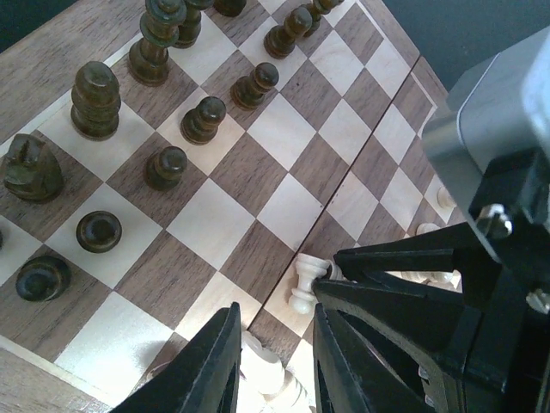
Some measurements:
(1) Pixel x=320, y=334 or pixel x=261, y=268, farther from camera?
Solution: Looks like pixel x=261, y=268.
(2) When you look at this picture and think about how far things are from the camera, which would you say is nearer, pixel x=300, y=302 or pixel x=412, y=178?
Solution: Pixel x=300, y=302 is closest.
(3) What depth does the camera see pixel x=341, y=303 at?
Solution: About 0.143 meters from the camera.
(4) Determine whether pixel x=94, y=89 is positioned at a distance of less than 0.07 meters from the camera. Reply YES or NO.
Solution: NO
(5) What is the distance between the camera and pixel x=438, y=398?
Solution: Around 0.106 meters.
